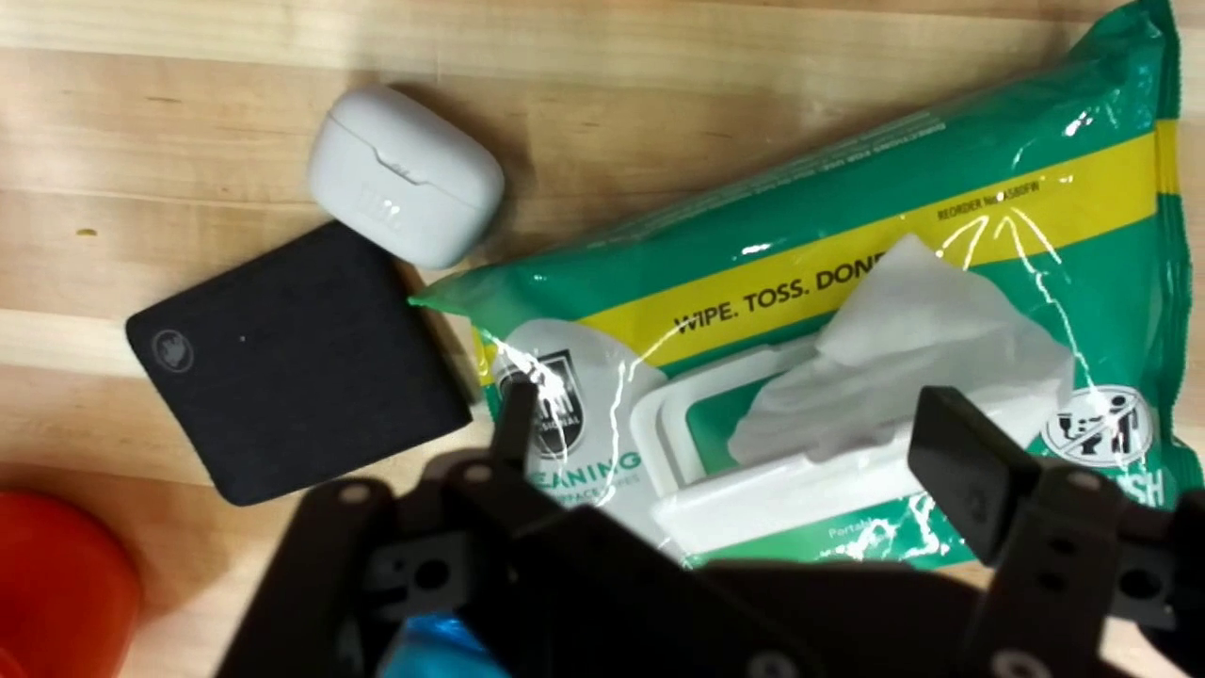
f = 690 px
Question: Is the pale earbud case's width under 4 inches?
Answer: yes

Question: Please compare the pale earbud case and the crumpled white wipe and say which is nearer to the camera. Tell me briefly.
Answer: The crumpled white wipe is nearer.

